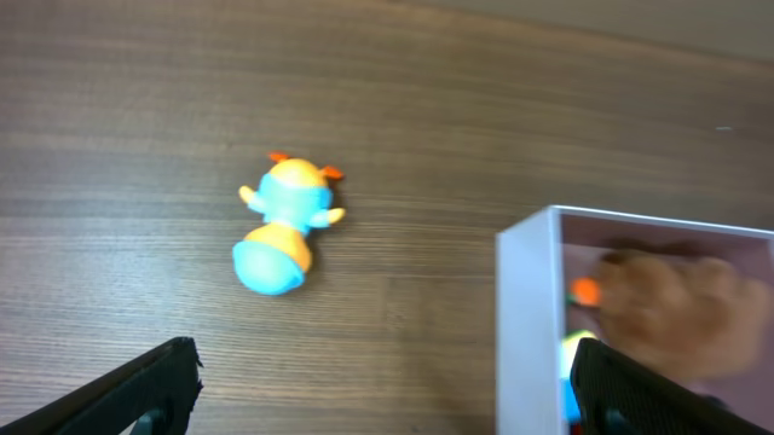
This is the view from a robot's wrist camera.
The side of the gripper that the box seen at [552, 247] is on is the right.
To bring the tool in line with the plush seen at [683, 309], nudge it right.
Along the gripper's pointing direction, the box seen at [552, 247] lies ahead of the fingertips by 14.8 centimetres.
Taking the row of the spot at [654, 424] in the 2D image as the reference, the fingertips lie above it.
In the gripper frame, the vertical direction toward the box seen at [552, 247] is down.
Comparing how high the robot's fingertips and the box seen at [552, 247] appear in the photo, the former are lower.
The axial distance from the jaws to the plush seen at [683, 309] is 14.5 centimetres.
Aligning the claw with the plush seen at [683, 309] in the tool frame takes 20.6 centimetres right and 10.4 centimetres down.
